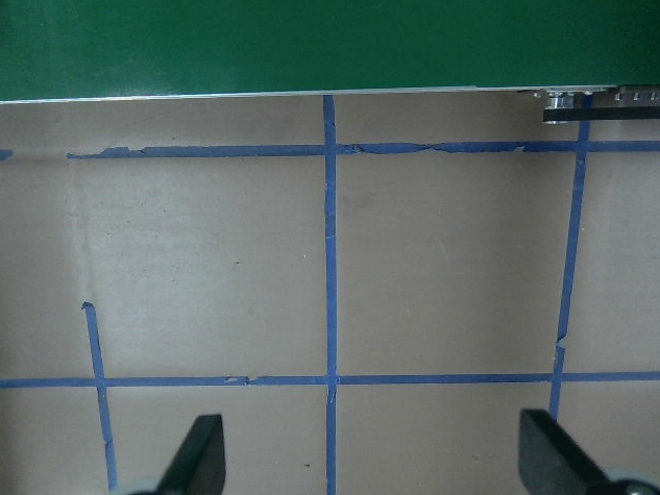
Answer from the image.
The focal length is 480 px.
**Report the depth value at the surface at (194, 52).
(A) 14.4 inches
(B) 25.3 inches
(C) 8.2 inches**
A

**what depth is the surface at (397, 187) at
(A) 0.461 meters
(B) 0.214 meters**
A

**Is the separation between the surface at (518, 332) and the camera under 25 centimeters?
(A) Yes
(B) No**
B

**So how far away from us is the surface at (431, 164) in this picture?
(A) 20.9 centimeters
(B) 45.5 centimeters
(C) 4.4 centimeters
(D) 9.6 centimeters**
B

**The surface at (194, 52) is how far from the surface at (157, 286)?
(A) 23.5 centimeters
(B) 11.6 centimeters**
A

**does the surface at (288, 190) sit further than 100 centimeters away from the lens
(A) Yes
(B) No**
B

